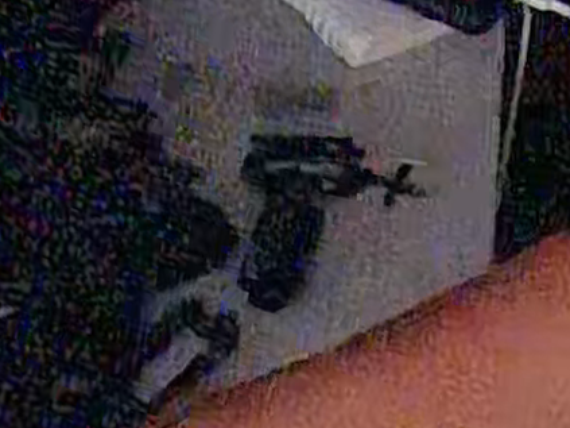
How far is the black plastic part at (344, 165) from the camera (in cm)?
43.1
